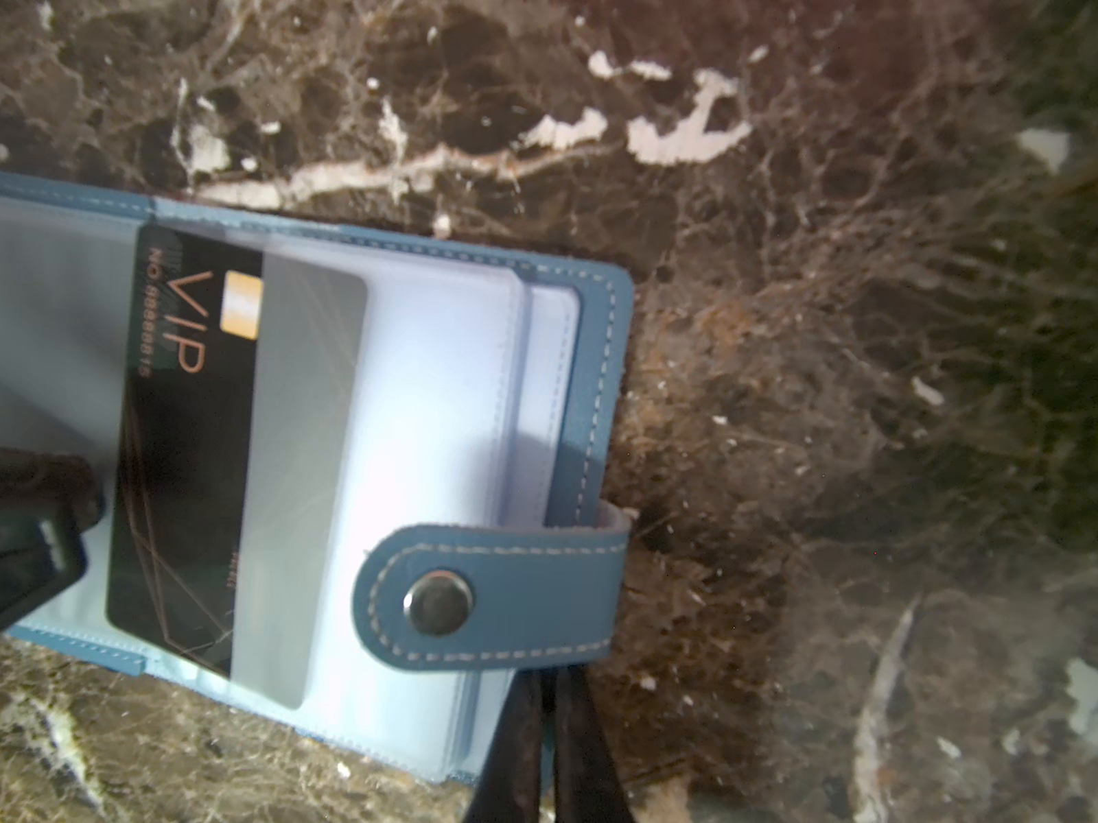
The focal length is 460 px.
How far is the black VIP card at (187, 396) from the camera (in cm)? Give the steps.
Physical size ≈ 8.4 cm
Endpoints: (167, 650), (201, 236)
Size in pixels = √((201 - 167)² + (650 - 236)²) = 415 px
Depth = focal length · physical size / size in pixels = 460 · 8.4 / 415 = 9.3 cm
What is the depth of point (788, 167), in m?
0.08
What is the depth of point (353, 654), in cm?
9.3
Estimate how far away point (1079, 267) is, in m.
0.08
